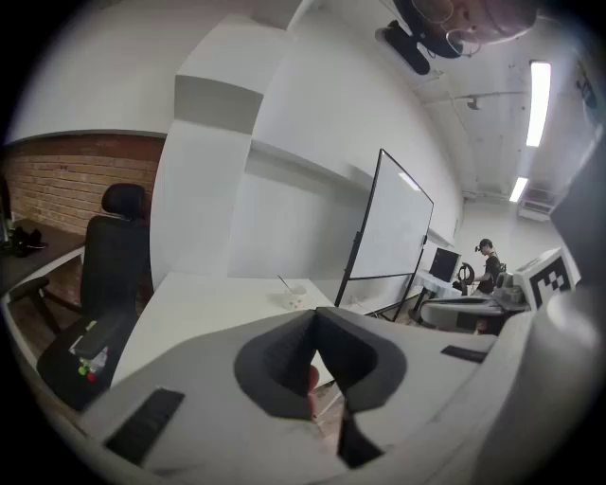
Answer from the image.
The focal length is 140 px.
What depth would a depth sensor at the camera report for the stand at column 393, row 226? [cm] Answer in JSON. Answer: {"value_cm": 96.4}
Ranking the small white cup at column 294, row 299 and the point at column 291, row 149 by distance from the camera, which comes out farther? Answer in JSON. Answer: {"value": "point at column 291, row 149"}
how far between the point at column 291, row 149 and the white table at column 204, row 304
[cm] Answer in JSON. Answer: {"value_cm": 83.0}
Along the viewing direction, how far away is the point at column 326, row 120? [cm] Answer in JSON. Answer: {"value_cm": 71.9}
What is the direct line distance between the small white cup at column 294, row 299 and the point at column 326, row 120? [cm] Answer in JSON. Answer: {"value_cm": 100.0}
